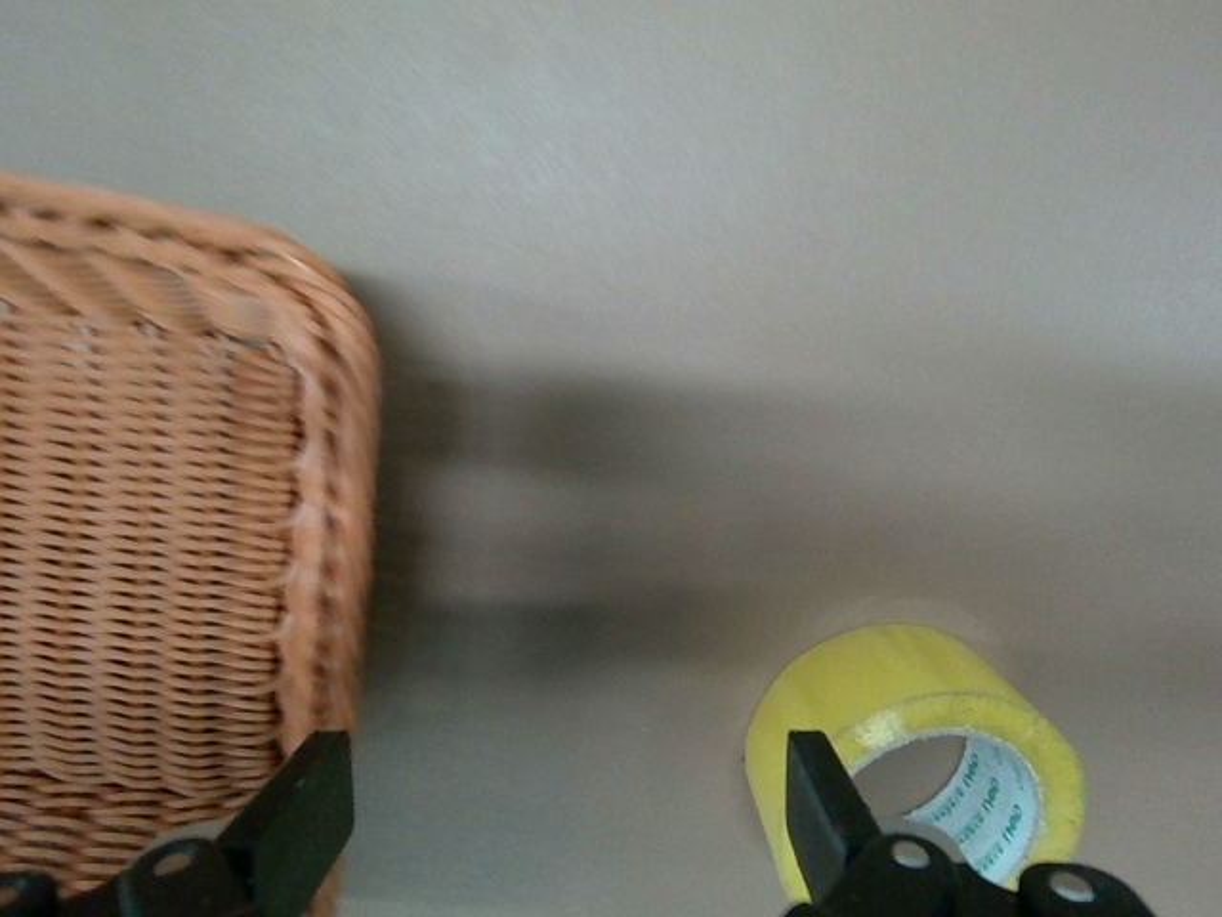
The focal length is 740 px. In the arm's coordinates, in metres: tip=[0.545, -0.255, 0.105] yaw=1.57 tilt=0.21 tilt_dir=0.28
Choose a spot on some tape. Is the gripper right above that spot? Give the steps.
Tape: pixel (888, 686)
Going straight down, the gripper lands at: (569, 556)
Offset right in the image ≈ 0.104 m
Offset up in the image ≈ -0.035 m
Image right, in the arm's axes = (cos(yaw), sin(yaw)) = (cos(1.57), sin(1.57)) = (0.001, 1.000)
Image up, in the arm's axes = (-sin(yaw), cos(yaw)) = (-1.000, 0.001)
Move = offset right × image right + offset up × image up = 0.104 × (0.001, 1.000) + (-0.035) × (-1.000, 0.001) = (0.035, 0.104) m
New position = tip + move = (0.545, -0.255) + (0.035, 0.104) = (0.580, -0.151) m
Distance to move = √(0.035² + 0.104²) = 0.110 m
Lined up (within 0.02 m)? 0.110 ≥ 0.02, so no
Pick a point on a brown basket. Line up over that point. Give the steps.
Brown basket: pixel (188, 362)
Going straight down, the gripper lands at: (569, 556)
Offset right in the image ≈ -0.119 m
Offset up in the image ≈ 0.074 m
Image right, in the arm's axes = (cos(yaw), sin(yaw)) = (cos(1.57), sin(1.57)) = (0.001, 1.000)
Image up, in the arm's axes = (-sin(yaw), cos(yaw)) = (-1.000, 0.001)
Move = offset right × image right + offset up × image up = -0.119 × (0.001, 1.000) + 0.074 × (-1.000, 0.001) = (-0.074, -0.119) m
New position = tip + move = (0.545, -0.255) + (-0.074, -0.119) = (0.471, -0.374) m
Distance to move = √((-0.074)² + (-0.119)²) = 0.140 m
Lined up before the move (within 0.02 m)? 0.140 ≥ 0.02, so no
